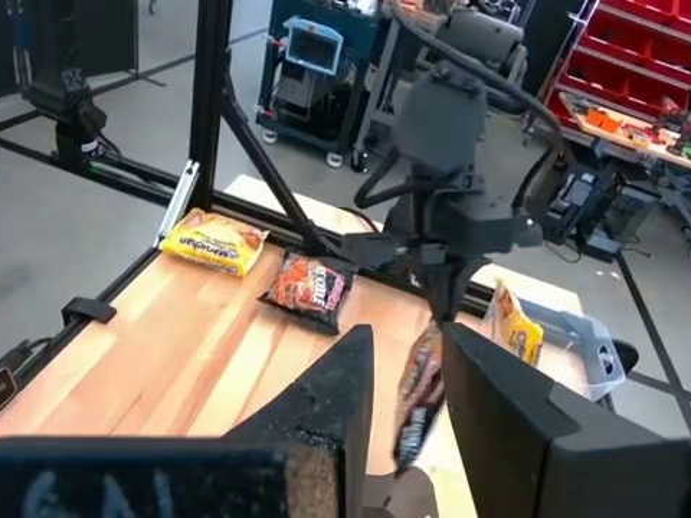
<question>check: width of the yellow packet at 209,239 < 0.3 meters? Reply YES or NO.</question>
<answer>YES</answer>
<question>How far into the scene is the yellow packet at 209,239, counting from the camera, in metres? Digits only.</question>
<answer>0.728</answer>
